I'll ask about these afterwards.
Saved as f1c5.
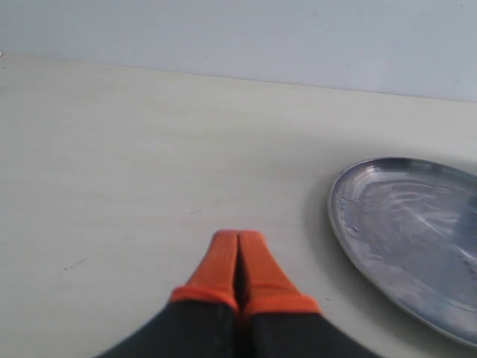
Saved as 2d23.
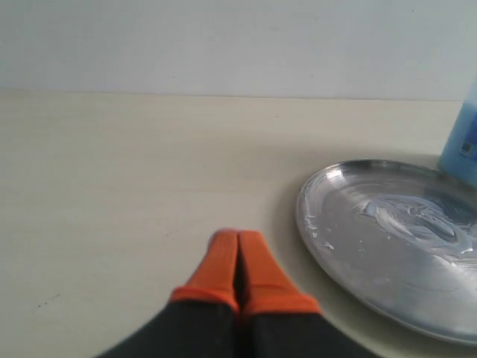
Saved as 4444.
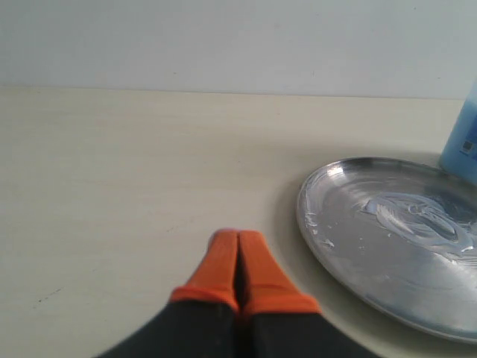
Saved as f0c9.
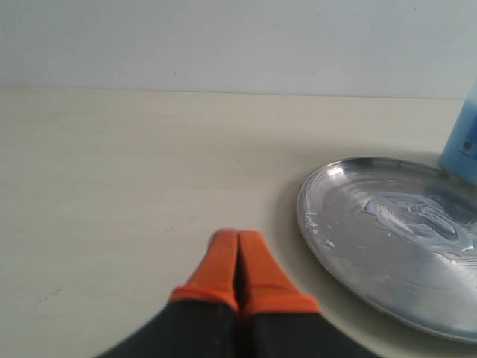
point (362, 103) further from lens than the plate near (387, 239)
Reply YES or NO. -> YES.
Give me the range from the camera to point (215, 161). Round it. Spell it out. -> Forty-eight centimetres.
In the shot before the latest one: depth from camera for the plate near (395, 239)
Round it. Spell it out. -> Thirty-seven centimetres.
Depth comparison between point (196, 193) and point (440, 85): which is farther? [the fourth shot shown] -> Point (440, 85).
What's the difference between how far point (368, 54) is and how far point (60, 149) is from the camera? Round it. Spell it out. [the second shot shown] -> Eighteen centimetres.
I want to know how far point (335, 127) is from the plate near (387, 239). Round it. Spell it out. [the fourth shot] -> Twenty-five centimetres.
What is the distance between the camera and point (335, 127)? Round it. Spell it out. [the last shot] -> Fifty-eight centimetres.
